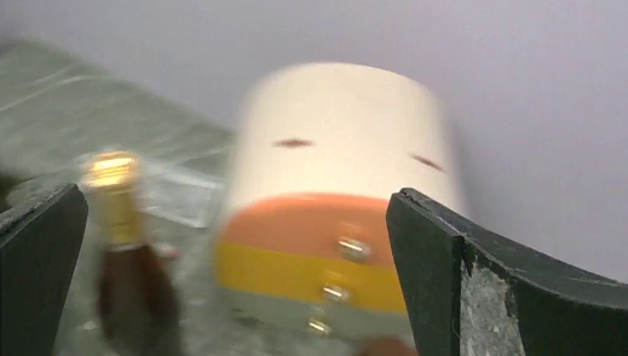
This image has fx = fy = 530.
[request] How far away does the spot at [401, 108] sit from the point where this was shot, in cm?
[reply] I'd say 49.1 cm.
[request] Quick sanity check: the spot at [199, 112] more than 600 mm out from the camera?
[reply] Yes.
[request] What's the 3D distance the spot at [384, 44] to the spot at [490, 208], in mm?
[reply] Approximately 248 mm.
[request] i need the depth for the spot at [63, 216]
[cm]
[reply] The depth is 12.9 cm.
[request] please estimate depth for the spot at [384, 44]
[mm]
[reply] The spot at [384, 44] sits about 575 mm away.
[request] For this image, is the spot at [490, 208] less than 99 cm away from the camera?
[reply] Yes.
